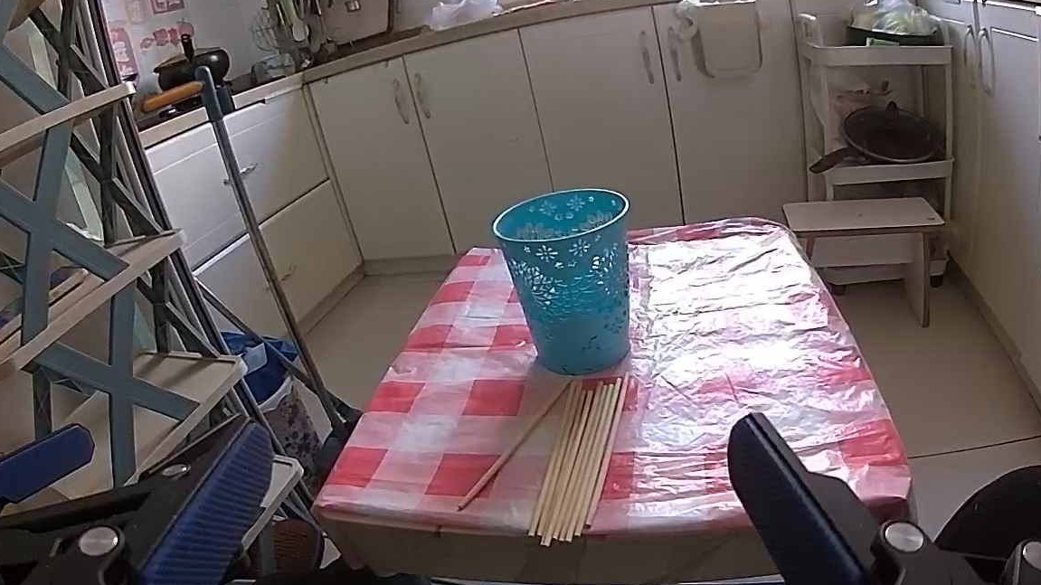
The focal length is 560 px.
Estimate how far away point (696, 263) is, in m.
0.707
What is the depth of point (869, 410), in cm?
39.1
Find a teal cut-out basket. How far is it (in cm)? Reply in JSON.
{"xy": [563, 244], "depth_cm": 49.0}
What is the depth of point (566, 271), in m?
0.503
